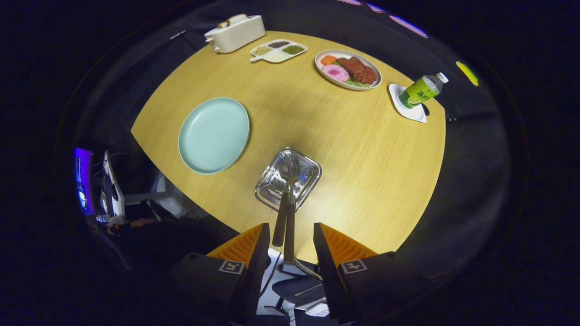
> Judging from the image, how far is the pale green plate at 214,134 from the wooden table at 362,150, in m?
0.366
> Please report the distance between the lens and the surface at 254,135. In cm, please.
33.1
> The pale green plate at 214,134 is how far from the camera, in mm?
330
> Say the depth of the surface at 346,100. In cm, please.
32.6
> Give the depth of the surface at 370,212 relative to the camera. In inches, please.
12.1
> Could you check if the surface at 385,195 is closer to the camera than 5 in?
No.
